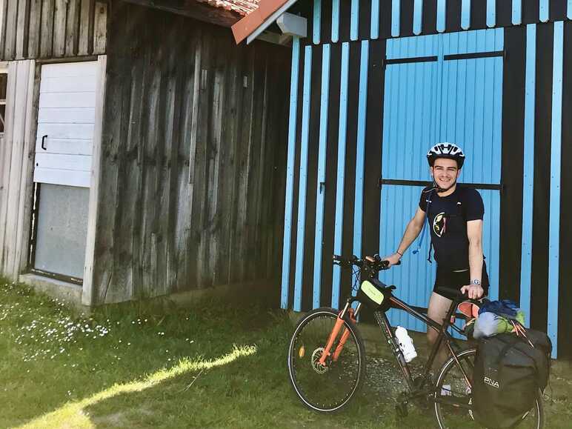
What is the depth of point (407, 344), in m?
4.016
